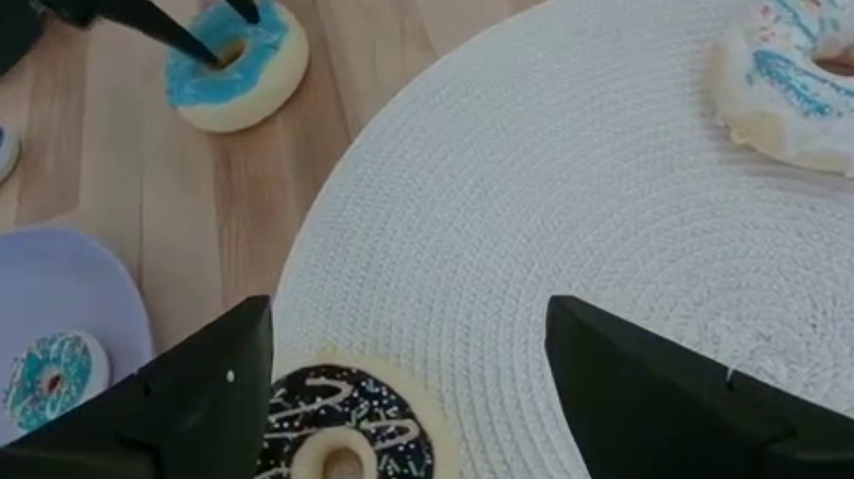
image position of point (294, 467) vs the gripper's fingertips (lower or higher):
lower
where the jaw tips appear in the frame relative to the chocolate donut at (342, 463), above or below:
above
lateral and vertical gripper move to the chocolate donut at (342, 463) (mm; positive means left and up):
15, -97
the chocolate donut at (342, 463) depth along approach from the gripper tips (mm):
72
